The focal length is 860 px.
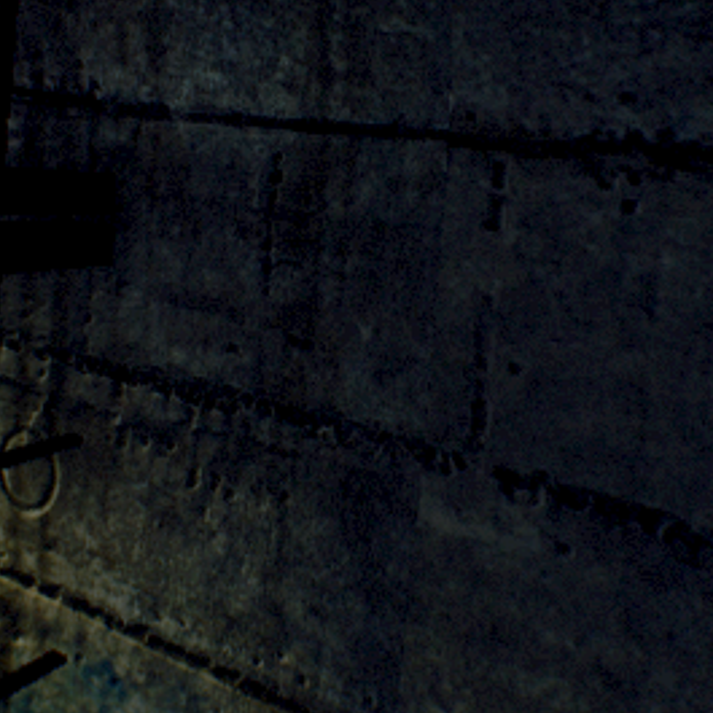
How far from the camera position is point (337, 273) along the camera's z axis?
963 millimetres

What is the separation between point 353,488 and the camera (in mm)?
1000

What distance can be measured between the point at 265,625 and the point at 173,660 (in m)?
0.16

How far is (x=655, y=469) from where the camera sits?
82 centimetres

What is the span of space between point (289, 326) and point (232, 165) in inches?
8.0

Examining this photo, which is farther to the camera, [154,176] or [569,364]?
[154,176]

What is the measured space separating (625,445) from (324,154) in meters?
0.43

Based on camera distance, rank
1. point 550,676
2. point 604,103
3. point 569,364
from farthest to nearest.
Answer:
point 550,676 → point 569,364 → point 604,103

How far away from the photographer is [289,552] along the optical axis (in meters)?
1.06

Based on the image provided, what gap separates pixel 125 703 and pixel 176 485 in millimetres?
308

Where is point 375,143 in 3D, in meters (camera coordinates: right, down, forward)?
(0.02, -0.23, 0.90)

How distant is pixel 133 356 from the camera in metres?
1.14

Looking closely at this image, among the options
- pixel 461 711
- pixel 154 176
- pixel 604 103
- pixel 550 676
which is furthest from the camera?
pixel 154 176

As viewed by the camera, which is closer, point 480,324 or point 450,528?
point 480,324

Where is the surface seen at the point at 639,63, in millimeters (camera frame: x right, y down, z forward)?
(254, -265, 733)

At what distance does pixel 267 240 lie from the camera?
3.28 ft

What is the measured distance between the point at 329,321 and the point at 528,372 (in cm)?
24

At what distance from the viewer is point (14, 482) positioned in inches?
50.5

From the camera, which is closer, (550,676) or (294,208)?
(550,676)

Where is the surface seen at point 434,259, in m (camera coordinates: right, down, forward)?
(0.08, -0.11, 0.90)

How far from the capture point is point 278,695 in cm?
109

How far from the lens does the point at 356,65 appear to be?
884mm

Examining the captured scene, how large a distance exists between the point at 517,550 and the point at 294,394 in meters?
0.30
